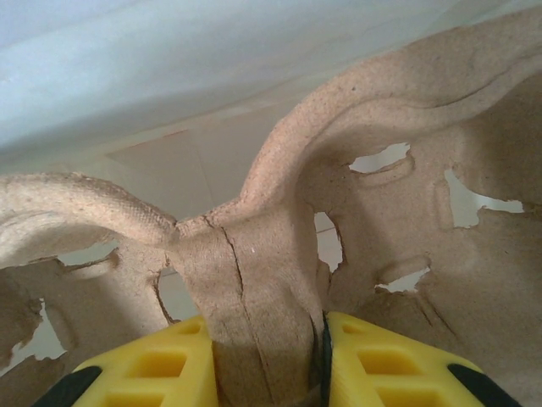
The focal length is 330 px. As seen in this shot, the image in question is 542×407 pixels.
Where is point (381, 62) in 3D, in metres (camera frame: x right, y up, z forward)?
(0.022, 0.028, 0.064)

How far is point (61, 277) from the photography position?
0.366ft

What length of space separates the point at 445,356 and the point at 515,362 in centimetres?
5.4

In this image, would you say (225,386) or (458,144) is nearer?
(225,386)

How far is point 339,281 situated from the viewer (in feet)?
0.352

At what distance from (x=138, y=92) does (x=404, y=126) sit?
0.236 m

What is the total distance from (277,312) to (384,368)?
0.026 meters

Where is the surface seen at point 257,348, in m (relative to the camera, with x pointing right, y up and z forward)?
(-0.002, -0.031, 0.071)

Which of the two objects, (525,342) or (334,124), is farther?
(525,342)

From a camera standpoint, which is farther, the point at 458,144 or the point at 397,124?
the point at 458,144

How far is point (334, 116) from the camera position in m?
0.066

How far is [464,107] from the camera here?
0.074 m

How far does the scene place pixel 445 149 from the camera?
0.330 feet

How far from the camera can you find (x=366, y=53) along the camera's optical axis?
0.262m

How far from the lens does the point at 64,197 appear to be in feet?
0.207

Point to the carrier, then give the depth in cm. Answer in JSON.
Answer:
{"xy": [254, 246], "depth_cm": 6.9}

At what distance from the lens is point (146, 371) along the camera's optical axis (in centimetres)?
6.9
